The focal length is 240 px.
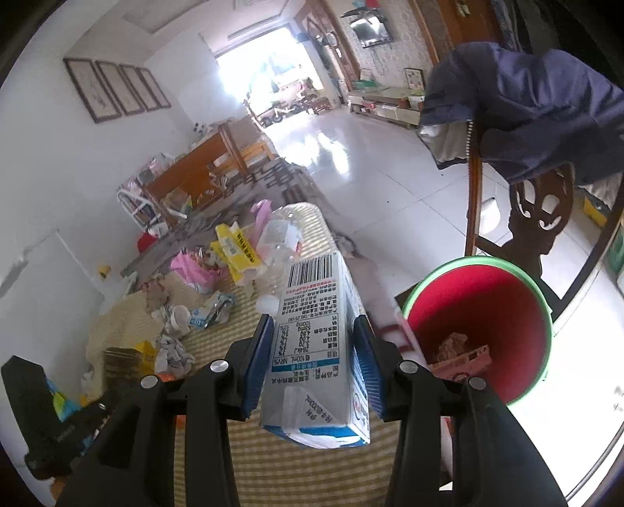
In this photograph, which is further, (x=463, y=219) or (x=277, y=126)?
(x=277, y=126)

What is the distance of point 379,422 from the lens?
0.17m

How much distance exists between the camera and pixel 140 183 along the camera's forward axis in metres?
1.16

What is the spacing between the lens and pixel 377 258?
1.31m

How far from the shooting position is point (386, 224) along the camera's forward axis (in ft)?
4.79

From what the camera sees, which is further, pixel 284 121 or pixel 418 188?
pixel 284 121

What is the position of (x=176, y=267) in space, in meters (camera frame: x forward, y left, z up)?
(0.390, 0.249, -0.009)

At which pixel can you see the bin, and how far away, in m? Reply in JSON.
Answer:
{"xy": [480, 312], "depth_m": 0.363}

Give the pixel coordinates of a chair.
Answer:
(534, 218)

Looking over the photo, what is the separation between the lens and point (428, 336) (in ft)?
1.36

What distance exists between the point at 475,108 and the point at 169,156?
2132mm

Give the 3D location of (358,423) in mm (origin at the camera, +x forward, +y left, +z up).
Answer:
(85, -20, -69)

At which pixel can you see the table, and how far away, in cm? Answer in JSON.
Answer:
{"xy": [273, 460], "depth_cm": 18.5}

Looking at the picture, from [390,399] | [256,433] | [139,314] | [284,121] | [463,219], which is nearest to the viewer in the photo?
[390,399]

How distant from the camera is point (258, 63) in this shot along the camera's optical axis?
3.58 meters

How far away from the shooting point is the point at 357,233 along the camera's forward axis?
4.955ft

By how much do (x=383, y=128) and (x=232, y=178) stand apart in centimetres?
248.5

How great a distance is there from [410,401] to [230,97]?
13.340ft

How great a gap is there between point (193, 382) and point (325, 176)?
2.33 metres

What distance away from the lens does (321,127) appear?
347.0 cm
